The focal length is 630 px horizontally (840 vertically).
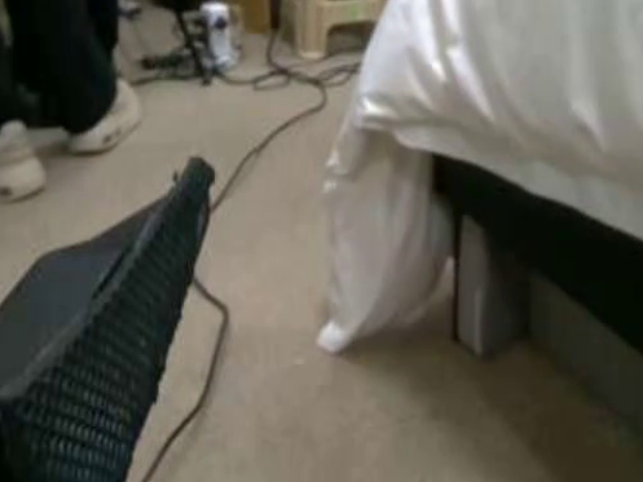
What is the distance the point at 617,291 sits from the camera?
585 mm

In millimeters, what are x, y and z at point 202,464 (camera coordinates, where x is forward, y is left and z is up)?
(814, 139, -204)

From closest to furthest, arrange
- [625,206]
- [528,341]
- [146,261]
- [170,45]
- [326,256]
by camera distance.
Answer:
1. [146,261]
2. [625,206]
3. [528,341]
4. [326,256]
5. [170,45]

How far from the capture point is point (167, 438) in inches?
33.57

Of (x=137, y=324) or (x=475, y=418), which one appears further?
(x=475, y=418)

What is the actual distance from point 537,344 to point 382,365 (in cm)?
23.4

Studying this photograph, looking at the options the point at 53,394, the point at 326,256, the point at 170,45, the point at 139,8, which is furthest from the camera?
the point at 139,8

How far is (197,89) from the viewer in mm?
2020

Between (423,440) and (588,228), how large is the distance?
0.306 meters

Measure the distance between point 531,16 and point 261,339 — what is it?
587 millimetres

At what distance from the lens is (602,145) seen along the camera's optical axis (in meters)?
0.501

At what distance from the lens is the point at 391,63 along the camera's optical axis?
2.447 feet

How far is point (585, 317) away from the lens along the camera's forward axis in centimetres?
80.3

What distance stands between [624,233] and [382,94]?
313mm

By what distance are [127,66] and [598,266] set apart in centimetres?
192.0

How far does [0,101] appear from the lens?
140.3 cm

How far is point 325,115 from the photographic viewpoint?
1.779 m

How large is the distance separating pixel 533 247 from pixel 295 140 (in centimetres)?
100.3

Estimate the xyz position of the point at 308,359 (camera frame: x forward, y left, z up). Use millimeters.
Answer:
(949, 14, -131)

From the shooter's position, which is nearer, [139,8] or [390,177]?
[390,177]

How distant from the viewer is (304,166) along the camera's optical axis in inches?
59.40

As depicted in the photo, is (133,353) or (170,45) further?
(170,45)

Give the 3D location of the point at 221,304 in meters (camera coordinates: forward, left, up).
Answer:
(1.082, 0.156, -0.078)
